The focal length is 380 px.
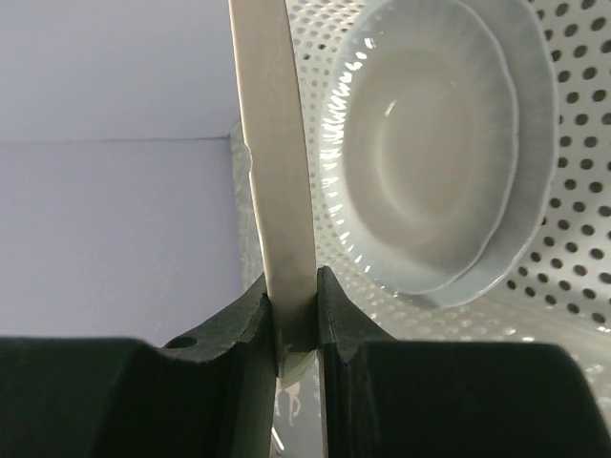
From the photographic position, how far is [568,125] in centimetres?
18.8

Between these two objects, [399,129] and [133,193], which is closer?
[399,129]

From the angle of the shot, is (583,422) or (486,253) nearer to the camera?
(583,422)

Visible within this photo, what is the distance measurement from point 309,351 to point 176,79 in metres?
0.512

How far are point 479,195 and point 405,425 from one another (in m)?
0.192

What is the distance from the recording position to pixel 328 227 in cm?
39.9

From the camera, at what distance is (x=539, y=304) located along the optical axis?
213 mm

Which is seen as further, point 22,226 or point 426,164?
point 22,226

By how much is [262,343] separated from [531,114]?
0.497 feet

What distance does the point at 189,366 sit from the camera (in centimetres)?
4.3

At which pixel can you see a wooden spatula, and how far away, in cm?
[275, 143], 9.4 cm

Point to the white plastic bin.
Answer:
[575, 196]

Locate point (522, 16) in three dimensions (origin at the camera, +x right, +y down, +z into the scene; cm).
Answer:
(9.1, -9.1, 16.1)

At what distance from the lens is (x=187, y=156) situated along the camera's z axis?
0.773m

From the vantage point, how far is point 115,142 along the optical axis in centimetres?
71.5

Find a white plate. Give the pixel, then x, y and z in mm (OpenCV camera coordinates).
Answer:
[439,143], at (82, -54, 242)

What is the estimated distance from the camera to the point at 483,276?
0.196 m

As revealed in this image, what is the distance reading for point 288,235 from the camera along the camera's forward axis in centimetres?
10.1

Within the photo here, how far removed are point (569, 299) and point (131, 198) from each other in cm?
73.1

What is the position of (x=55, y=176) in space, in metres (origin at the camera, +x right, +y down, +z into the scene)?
(-0.468, -0.093, 0.675)
